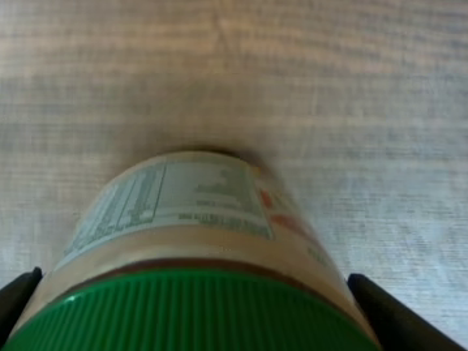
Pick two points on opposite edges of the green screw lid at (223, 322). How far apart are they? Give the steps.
Physical size ~ 4.9 cm
Edge pixels: (29, 322), (351, 322)
Size in pixels = 351 - 29 = 322 px
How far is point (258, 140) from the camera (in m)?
0.12
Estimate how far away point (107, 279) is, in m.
0.07
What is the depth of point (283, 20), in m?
0.11
